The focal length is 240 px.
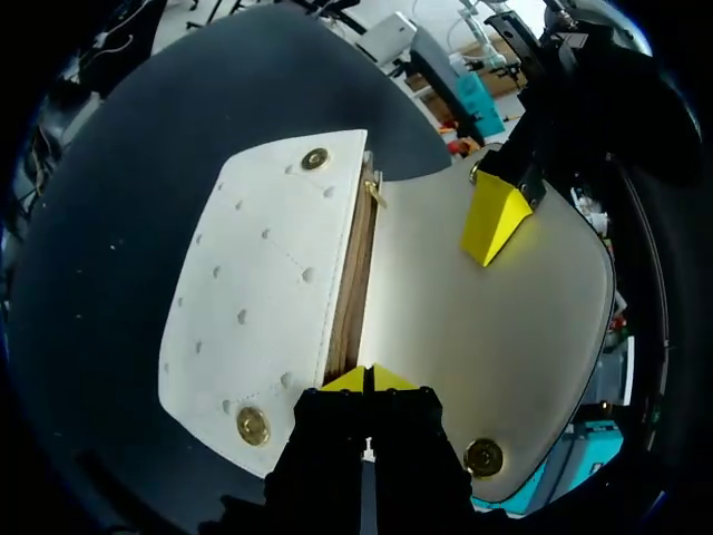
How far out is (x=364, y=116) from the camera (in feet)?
1.210

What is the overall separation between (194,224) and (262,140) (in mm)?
132

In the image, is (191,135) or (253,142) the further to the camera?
(253,142)

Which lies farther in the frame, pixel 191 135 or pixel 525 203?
pixel 191 135

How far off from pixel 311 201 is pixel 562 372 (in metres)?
0.155

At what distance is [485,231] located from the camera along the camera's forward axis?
3.87 inches

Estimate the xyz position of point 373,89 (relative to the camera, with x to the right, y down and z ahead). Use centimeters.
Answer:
(1.0, -41.5, 40.2)

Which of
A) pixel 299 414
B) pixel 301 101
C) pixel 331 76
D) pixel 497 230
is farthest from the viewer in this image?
pixel 331 76

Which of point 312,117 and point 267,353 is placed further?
point 312,117

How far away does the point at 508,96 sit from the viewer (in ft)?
6.372

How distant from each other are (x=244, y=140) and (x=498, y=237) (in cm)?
27.5

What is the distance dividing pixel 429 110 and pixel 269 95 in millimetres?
2993

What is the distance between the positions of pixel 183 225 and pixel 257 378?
16.8 cm

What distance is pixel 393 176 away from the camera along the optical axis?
1.341 feet

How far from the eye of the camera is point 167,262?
0.510 feet

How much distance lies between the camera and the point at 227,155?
0.200 metres

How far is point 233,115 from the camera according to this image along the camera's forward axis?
200mm

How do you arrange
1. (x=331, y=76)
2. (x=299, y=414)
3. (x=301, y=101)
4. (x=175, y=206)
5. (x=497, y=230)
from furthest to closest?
(x=331, y=76) > (x=301, y=101) > (x=175, y=206) > (x=497, y=230) > (x=299, y=414)

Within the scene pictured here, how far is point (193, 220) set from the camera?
17.5cm

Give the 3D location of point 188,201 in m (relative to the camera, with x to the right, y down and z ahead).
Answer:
(-0.175, -0.074, 0.171)

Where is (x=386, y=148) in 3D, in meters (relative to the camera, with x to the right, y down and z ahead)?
(0.032, -0.244, 0.401)

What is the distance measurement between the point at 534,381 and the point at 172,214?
28.8cm

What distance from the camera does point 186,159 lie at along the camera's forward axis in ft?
0.543
